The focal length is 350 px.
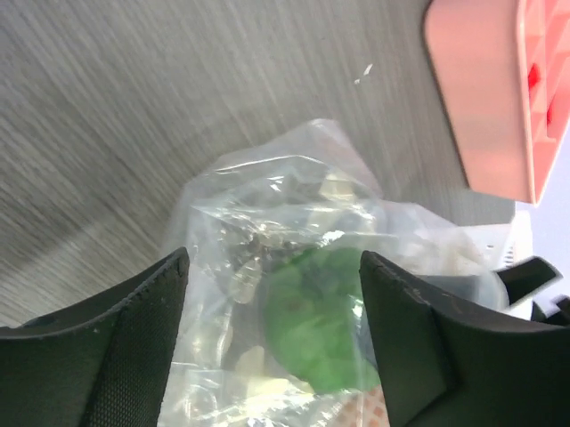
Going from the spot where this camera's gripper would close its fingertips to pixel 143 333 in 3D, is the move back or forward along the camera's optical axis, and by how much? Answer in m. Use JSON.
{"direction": "back", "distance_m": 0.051}

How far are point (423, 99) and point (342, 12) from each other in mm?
150

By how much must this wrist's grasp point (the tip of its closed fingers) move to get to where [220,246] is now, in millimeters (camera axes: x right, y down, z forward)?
(-34, 0, 52)

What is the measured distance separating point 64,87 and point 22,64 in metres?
0.015

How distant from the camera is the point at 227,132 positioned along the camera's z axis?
0.200 meters

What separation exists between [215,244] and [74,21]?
0.396 feet

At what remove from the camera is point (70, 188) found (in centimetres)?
15.0

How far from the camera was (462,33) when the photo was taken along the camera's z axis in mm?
299

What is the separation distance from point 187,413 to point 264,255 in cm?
9.8

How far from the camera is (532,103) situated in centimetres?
40.9

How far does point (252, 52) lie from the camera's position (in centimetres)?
20.1

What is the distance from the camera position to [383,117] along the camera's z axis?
31.0 centimetres

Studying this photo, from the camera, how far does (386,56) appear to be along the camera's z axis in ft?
0.965

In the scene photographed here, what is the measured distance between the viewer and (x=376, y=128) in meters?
0.305

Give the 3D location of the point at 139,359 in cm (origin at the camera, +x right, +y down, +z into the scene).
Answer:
(-4.0, 4.0, 9.5)

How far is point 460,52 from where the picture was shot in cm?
31.4

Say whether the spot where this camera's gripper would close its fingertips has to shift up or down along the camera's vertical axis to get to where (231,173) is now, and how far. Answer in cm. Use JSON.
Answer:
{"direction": "up", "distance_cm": 4.3}

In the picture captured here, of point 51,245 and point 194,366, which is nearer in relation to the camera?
point 51,245

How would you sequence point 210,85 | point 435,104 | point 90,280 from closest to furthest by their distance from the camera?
point 90,280 → point 210,85 → point 435,104

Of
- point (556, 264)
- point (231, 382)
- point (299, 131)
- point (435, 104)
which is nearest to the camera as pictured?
point (231, 382)

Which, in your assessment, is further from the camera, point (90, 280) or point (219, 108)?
point (219, 108)

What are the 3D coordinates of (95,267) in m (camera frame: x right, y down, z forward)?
(-0.089, 0.024, 0.163)

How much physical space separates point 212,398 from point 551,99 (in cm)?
53.9

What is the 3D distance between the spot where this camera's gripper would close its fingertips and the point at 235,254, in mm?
64

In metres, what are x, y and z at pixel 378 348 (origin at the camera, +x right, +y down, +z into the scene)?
(0.033, 0.048, 0.125)

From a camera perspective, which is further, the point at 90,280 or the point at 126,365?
the point at 90,280

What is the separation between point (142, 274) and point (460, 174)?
0.457 meters
